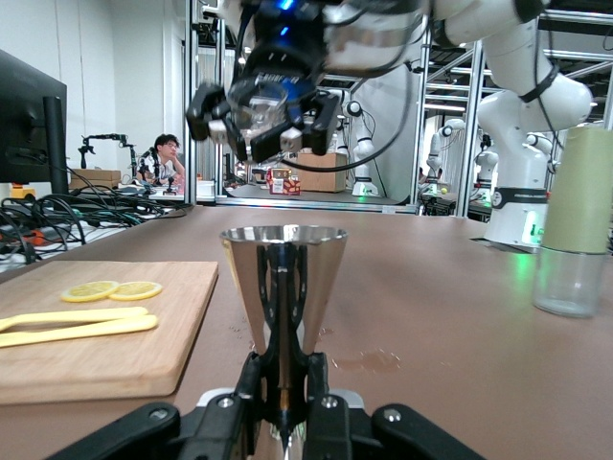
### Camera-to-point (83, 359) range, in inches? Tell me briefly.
About 10.7 in.

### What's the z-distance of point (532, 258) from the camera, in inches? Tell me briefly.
Roughly 32.6 in.

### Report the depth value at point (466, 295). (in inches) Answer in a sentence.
Its depth is about 20.9 in.

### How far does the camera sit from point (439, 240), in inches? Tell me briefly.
39.9 in or so.

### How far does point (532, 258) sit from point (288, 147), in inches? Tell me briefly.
Estimated: 27.9 in.

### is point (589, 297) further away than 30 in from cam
no

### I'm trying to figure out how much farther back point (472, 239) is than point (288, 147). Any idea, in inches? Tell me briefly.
27.3 in farther.

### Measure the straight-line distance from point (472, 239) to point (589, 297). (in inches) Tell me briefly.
approx 24.1 in

